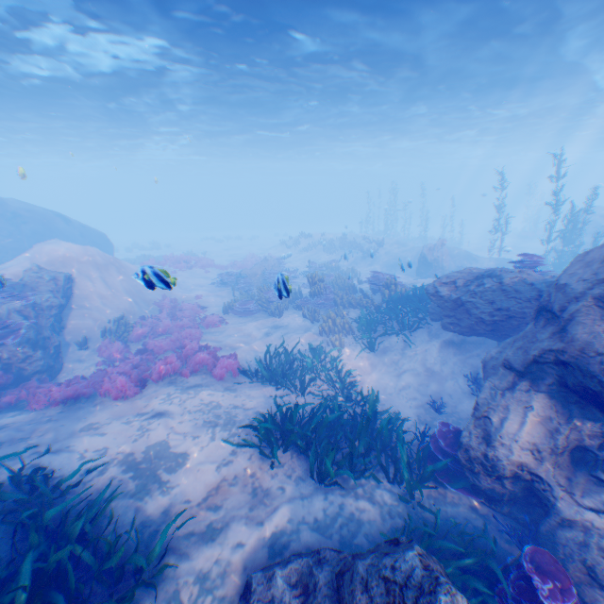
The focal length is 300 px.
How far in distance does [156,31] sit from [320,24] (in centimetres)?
696

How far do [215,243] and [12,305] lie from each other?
3405 cm

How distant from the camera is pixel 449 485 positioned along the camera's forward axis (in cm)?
645

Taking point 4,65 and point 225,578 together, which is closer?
point 225,578

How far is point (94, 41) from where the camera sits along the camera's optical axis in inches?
528

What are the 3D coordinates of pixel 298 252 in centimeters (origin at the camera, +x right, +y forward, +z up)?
(-36, 3328, 546)

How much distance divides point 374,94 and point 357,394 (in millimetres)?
21188

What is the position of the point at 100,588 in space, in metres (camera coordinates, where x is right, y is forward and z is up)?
(-2.86, 4.28, -4.06)

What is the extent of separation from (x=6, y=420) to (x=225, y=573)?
23.7ft

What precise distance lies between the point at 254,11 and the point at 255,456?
15.5 metres

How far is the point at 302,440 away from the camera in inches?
272

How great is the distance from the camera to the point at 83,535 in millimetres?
4699

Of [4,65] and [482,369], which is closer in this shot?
[482,369]

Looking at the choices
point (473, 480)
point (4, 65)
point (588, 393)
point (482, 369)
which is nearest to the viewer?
point (588, 393)

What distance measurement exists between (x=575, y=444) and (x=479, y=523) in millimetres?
2308

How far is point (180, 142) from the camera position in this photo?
35.5 metres

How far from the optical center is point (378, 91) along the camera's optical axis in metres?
20.5

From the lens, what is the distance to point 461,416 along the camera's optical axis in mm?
8828

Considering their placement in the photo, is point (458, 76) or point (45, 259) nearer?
point (45, 259)

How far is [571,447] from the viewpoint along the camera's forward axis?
5.54 metres

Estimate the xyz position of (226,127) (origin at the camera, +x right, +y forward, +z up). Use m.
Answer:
(-7.31, 29.44, 16.97)

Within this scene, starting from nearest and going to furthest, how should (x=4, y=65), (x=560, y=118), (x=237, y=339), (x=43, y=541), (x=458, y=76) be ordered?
(x=43, y=541), (x=237, y=339), (x=4, y=65), (x=458, y=76), (x=560, y=118)

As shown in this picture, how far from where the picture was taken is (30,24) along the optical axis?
12062mm
